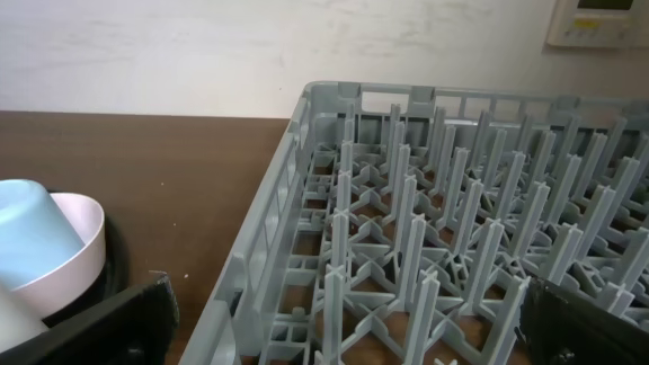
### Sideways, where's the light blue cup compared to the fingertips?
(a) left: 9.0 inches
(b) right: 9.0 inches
a

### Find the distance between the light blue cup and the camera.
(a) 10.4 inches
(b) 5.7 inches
a

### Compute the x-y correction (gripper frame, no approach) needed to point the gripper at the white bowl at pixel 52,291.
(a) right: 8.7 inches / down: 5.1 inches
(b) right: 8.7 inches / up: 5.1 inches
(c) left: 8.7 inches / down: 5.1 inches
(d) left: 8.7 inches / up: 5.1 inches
c

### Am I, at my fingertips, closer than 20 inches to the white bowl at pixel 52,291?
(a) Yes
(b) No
a

